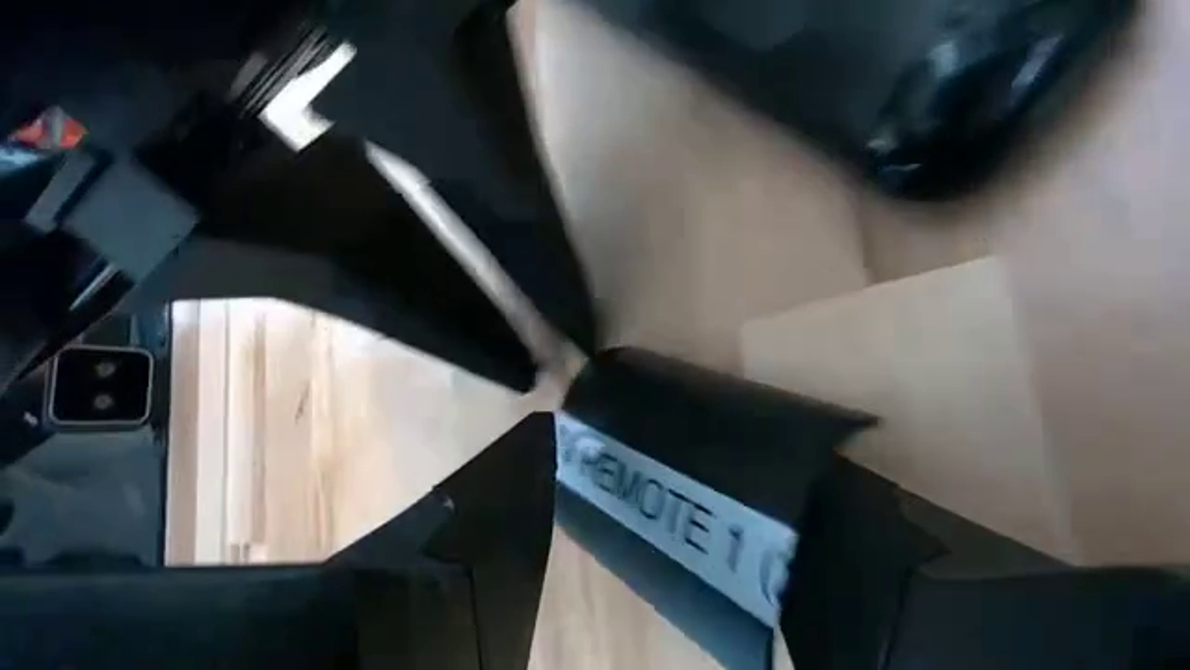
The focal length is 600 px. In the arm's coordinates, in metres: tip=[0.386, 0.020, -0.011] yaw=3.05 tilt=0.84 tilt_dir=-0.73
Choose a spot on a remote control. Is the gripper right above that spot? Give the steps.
Remote control: pixel (698, 512)
Spot straight below the gripper: (647, 436)
Gap right in the picture ≈ 0.018 m
Gap up in the picture ≈ -0.009 m
Picture right, in the arm's axes = (cos(yaw), sin(yaw)) = (cos(3.05), sin(3.05)) = (-0.996, 0.091)
Picture up, in the arm's axes = (-sin(yaw), cos(yaw)) = (-0.091, -0.996)
Move = gap right × picture right + gap up × picture up = 0.018 × (-0.996, 0.091) + (-0.009) × (-0.091, -0.996) = (-0.017, 0.011) m
New position = tip + move = (0.386, 0.020) + (-0.017, 0.011) = (0.369, 0.031) m
Distance to move = √((-0.017)² + 0.011²) = 0.02025 m
Lined up (within 0.02 m)? 0.02025 ≥ 0.02, so no
